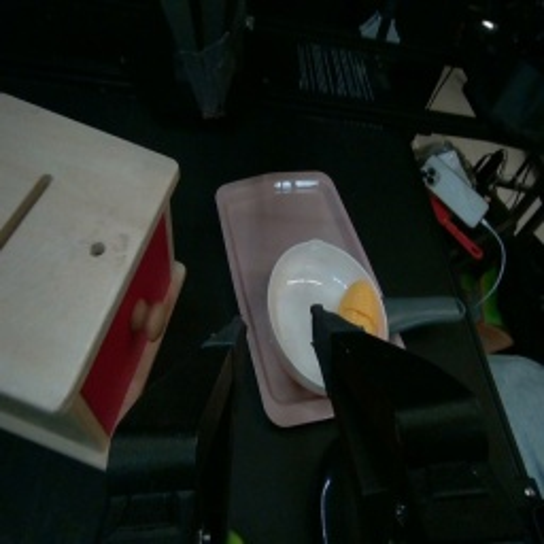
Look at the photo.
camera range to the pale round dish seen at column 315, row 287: 32.0 centimetres
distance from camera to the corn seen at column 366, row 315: 28.4 centimetres
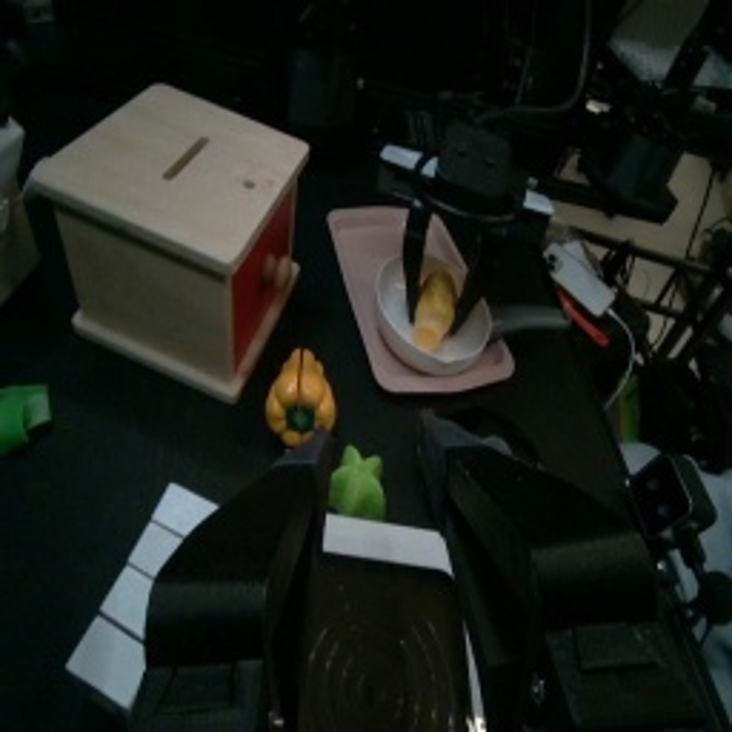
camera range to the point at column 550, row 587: 7.1 centimetres
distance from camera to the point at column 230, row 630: 6.9 centimetres
